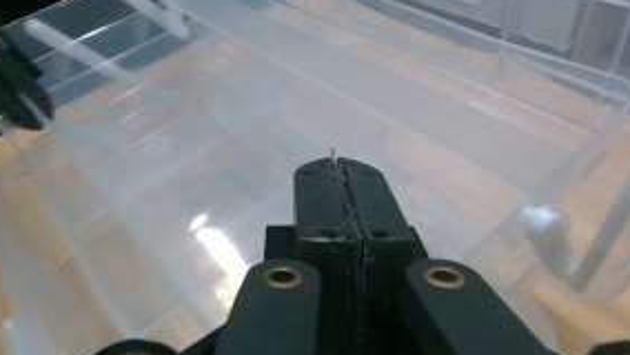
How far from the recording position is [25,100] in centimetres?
22.4

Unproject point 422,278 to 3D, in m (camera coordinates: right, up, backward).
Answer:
(0.016, -0.015, -0.072)

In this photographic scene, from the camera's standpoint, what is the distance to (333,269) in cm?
8.1

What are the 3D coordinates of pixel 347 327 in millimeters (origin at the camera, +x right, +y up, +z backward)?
(5, -26, -84)

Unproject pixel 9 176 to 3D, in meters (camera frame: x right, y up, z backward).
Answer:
(-0.215, 0.001, -0.329)

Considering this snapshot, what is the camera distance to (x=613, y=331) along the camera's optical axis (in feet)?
1.010

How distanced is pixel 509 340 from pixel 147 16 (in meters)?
0.350

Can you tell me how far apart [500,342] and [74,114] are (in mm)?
347

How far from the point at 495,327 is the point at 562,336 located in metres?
0.291

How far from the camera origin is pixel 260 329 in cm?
6.0

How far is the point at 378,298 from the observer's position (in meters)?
0.082

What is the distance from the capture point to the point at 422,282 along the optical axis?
0.234 feet

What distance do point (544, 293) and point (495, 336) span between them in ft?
1.007

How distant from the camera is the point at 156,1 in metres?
0.346

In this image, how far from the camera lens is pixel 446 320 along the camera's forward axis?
0.205ft

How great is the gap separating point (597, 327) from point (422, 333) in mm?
302

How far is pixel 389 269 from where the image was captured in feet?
0.267
